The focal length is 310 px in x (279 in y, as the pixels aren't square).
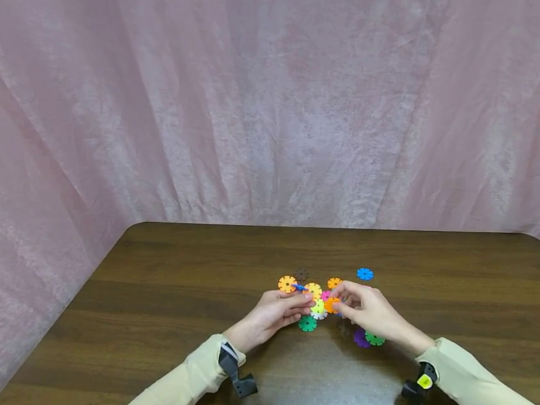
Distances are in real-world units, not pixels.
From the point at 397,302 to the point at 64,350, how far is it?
60.7 cm

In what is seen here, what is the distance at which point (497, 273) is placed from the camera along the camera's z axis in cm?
61.2

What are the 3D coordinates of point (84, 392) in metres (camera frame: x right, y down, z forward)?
(-0.288, 0.326, 0.487)

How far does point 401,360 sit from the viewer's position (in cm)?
48.8

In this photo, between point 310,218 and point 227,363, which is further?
point 310,218

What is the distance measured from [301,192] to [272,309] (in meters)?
0.31

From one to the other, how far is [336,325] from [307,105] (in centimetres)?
43.9

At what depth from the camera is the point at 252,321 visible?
0.47m

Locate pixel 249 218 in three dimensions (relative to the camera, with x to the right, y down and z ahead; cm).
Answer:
(-5.1, 4.4, 78.3)

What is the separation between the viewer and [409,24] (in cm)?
44.2

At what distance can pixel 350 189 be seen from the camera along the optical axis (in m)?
0.68

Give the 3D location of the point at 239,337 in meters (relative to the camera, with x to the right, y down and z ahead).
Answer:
(-0.044, 0.219, 0.454)

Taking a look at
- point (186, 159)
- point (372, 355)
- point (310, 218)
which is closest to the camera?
point (372, 355)

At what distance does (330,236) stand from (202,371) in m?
0.44

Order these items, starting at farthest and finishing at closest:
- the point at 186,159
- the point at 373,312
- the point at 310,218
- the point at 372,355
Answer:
the point at 310,218, the point at 186,159, the point at 372,355, the point at 373,312

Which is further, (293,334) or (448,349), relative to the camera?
(293,334)

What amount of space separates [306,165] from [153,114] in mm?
325

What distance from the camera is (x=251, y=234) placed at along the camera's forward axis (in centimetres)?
78.0

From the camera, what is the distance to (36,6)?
47.7cm

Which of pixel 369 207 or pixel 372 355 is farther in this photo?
pixel 369 207

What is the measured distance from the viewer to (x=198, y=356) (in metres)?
0.43

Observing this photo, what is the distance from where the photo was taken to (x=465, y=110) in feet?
1.72

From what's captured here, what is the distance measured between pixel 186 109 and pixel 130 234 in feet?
1.36
